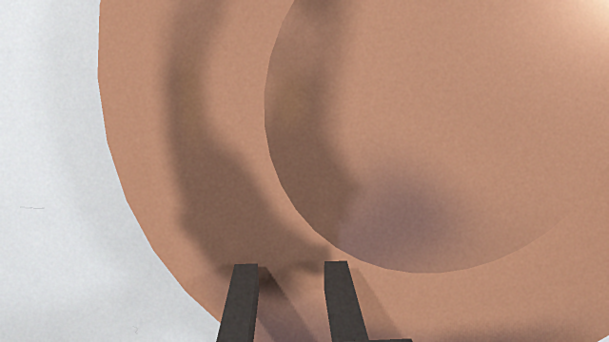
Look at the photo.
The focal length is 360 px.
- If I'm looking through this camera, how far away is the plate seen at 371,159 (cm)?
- 14 centimeters.
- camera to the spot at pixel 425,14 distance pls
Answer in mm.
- 122 millimeters.
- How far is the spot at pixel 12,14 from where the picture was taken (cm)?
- 12 centimeters.
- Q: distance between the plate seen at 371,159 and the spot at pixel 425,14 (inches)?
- 2 inches.
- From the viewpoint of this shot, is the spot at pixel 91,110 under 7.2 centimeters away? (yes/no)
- No.
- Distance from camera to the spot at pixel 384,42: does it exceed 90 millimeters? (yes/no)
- Yes.
